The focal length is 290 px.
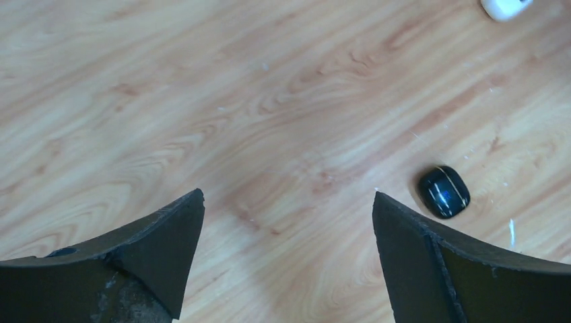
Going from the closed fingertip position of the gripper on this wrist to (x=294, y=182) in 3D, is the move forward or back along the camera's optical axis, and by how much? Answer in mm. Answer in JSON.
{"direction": "forward", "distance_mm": 155}

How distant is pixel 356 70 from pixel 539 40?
219 millimetres

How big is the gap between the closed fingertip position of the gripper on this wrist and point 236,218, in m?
0.163

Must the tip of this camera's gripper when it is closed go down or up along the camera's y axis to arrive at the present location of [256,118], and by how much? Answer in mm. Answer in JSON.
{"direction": "up", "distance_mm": 65}

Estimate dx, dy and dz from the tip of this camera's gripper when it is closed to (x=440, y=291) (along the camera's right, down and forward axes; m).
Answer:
(0.045, 0.019, -0.066)

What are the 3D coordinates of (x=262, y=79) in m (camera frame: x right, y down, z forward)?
(-0.030, -0.090, 0.307)

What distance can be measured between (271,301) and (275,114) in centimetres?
19.4

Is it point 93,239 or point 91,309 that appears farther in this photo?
point 93,239

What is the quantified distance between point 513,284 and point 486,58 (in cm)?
35.2

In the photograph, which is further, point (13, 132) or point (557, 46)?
point (557, 46)

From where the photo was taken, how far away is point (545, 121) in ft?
1.073

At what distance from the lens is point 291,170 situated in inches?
12.00

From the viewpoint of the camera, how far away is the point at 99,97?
0.965 feet

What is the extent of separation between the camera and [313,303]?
300 millimetres

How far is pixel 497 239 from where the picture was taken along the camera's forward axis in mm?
317

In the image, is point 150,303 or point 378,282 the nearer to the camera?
point 150,303

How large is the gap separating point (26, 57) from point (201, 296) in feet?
0.980

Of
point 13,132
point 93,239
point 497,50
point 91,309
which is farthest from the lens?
point 497,50

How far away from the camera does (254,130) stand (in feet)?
0.997

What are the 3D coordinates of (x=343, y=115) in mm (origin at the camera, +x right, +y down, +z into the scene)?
(57, -52, 311)

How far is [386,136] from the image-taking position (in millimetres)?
313

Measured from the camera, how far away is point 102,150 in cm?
29.2

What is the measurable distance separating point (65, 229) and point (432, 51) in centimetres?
42.8

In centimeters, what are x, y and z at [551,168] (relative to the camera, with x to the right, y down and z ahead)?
(29.4, 0.5, 32.5)

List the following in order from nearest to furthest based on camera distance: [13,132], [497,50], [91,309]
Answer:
[91,309] < [13,132] < [497,50]

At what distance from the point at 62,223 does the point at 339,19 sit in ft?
1.163

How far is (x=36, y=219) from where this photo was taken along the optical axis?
28.5 centimetres
